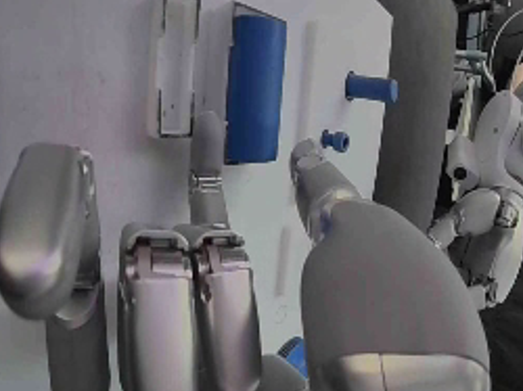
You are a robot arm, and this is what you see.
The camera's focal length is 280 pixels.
Q: How far should the jaws open to grab the thick blue cylinder at (256,59)?
[A] 16mm [B] 6mm [C] 10mm [D] 26mm
A: D
Q: Is the small blue cylinder at (358,86) nearer to the camera than the thick blue cylinder at (256,59), or the other way round?
[A] the thick blue cylinder [B] the small blue cylinder
A: A
